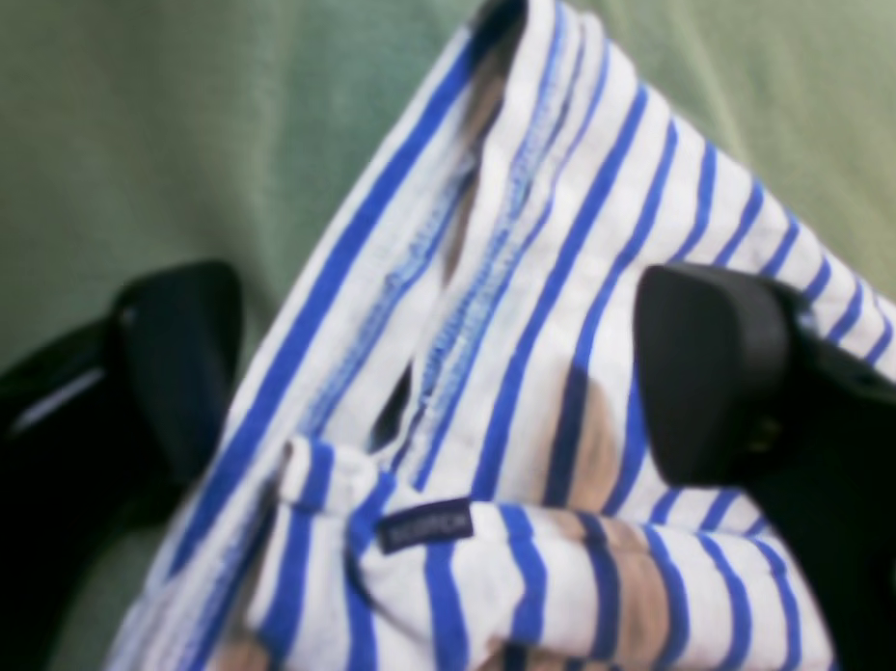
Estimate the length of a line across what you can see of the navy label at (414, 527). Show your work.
Actual span ≈ 1.9 cm
Edges: (377, 535), (471, 515)
Span in pixels = √((471 − 377)² + (535 − 515)²) = 96 px
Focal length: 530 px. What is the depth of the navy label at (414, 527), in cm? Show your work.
Depth = focal length × actual span ÷ span in pixels = 530 × 1.9 ÷ 96 = 10.5 cm
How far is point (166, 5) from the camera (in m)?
0.114
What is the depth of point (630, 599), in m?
0.110
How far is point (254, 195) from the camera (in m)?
0.118
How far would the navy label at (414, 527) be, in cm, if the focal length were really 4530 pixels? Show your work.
Depth = focal length × actual span ÷ span in pixels = 4530 × 1.9 ÷ 96 = 89.7 cm
